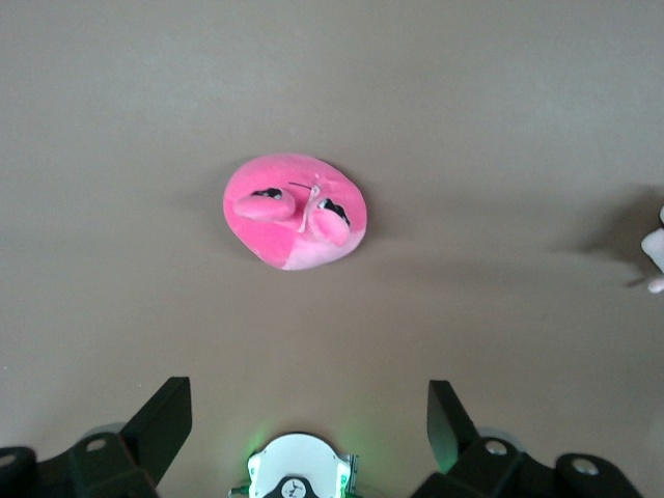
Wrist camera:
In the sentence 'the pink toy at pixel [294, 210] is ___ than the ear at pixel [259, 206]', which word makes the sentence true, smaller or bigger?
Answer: bigger
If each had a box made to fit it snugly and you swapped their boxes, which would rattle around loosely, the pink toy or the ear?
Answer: the ear
